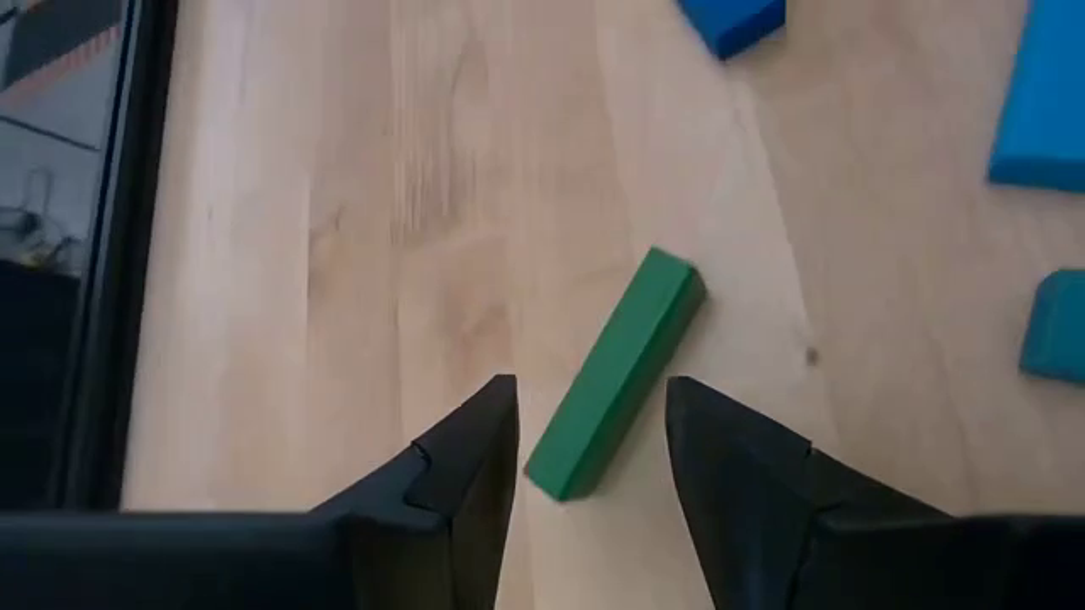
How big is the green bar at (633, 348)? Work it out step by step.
Physical span ≈ 7.4 cm
Opposite edges: (549, 495), (684, 261)
Apparent span = √((684 - 549)² + (495 - 261)²) = 270 px
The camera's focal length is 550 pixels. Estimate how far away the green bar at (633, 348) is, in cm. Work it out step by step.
Distance from the camera = focal length · physical span / apparent span = 550 · 7.4 / 270 = 15.1 cm
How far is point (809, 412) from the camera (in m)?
0.151
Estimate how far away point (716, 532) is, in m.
0.089
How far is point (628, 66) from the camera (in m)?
0.198
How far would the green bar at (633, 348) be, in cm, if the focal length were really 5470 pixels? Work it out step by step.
Distance from the camera = focal length · physical span / apparent span = 5470 · 7.4 / 270 = 149.9 cm
